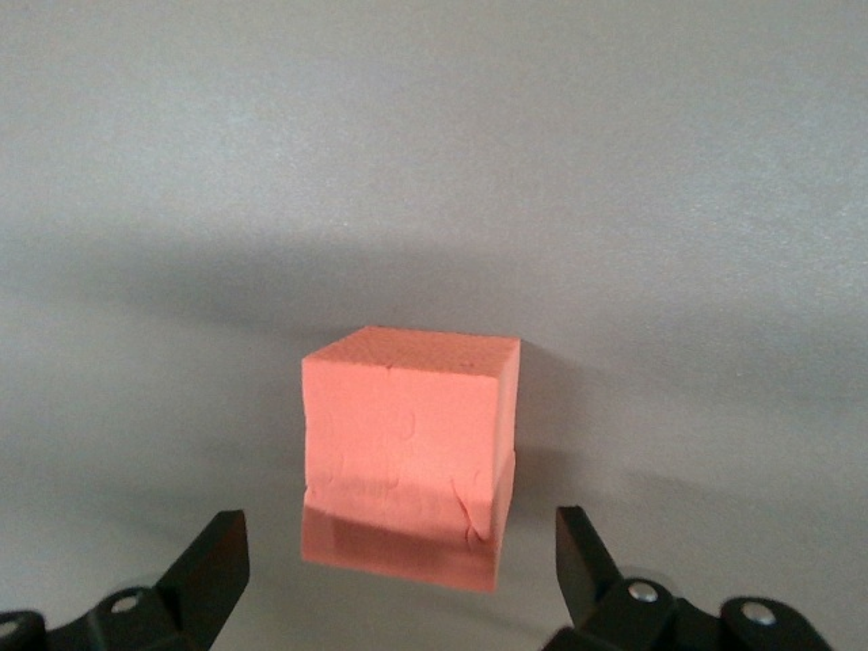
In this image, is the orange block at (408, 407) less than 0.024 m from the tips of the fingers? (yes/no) No
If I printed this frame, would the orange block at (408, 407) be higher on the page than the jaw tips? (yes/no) Yes
